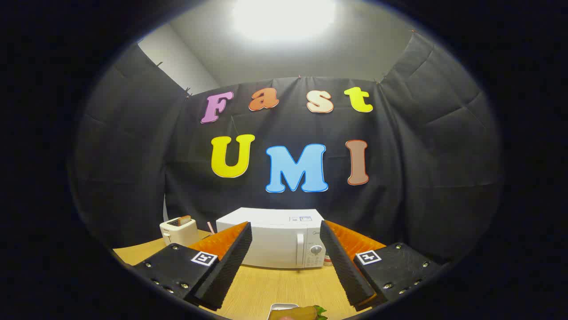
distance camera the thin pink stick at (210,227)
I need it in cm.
~59.3 centimeters

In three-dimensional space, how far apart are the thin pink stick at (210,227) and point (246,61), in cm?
~245.8 centimeters

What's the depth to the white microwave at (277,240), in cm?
~41.3 centimeters

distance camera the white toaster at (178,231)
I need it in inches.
~16.5 inches

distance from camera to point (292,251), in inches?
~16.0 inches

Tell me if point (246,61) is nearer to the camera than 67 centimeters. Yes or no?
no

